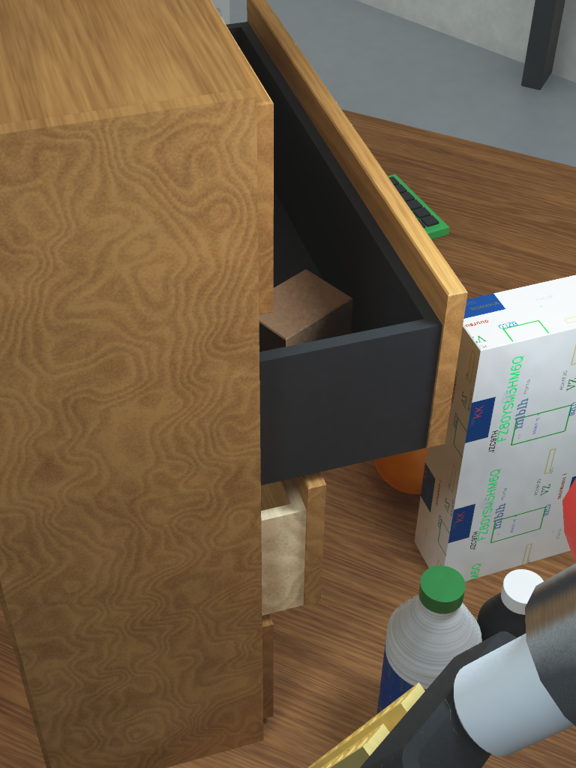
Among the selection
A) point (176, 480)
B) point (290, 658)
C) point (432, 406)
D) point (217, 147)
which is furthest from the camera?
point (290, 658)

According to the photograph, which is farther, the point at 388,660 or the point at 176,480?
the point at 388,660

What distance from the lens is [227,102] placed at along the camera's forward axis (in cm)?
48.9

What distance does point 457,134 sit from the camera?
10.746 ft

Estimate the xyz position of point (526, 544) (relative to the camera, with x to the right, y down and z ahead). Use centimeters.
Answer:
(20.8, 14.0, 97.5)

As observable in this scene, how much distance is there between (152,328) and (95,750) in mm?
386

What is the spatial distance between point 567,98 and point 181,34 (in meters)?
3.12

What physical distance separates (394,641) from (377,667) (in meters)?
0.15

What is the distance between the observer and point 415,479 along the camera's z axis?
1011 millimetres

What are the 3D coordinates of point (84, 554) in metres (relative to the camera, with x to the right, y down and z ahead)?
(-0.120, 0.101, 0.659)

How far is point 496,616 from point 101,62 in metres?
0.49

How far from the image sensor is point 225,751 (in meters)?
0.86

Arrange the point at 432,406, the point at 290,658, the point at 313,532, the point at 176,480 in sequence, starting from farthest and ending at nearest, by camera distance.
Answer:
the point at 290,658 > the point at 313,532 > the point at 432,406 > the point at 176,480

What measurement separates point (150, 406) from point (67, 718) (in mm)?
288

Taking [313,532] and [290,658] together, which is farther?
[290,658]

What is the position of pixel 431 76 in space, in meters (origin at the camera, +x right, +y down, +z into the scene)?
(0.454, -0.970, 3.531)

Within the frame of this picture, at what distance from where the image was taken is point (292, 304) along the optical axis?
751mm

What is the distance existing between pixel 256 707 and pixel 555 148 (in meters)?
2.68

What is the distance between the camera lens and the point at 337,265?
0.79 m

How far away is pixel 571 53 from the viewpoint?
3.47 meters

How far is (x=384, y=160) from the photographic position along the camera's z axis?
1.48 m

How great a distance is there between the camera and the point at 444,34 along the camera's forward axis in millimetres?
3750

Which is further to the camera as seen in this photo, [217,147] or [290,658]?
[290,658]
